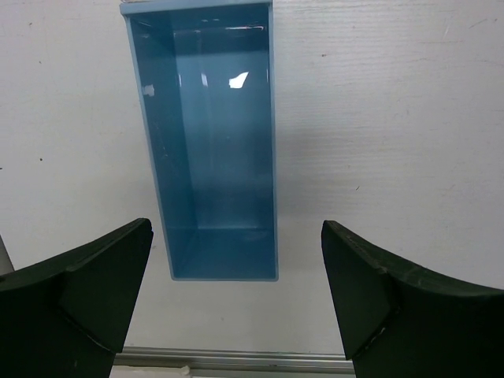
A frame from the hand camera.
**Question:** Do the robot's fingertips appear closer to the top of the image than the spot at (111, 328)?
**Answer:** Yes.

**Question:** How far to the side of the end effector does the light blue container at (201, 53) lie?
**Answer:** Around 1.1 inches to the left.

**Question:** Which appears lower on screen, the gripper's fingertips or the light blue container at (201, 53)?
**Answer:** The gripper's fingertips are lower in the image.

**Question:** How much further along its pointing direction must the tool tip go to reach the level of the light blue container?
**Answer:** Around 5.3 inches forward.

